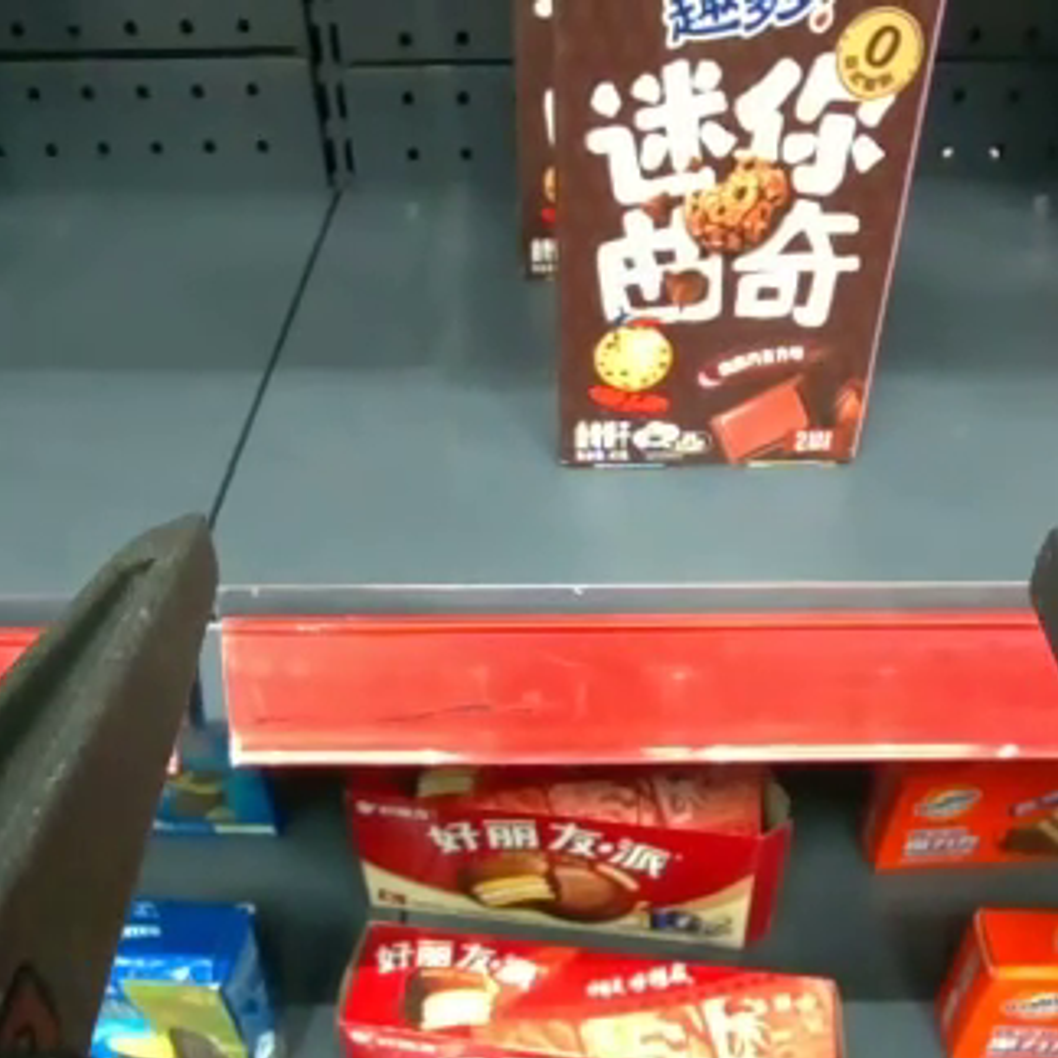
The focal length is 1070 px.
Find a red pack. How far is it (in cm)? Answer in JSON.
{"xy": [543, 1046], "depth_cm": 50.4}
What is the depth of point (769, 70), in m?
0.253
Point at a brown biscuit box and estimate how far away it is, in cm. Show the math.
Pixel: (739, 109)
Edges: (560, 233), (896, 233)
Apparent size = 896 − 560 = 336 px
Physical size ≈ 8.8 cm
Depth = focal length × physical size ÷ apparent size = 1070 × 8.8 ÷ 336 = 28.0 cm
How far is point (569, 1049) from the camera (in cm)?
50.2
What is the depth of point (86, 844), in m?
0.086
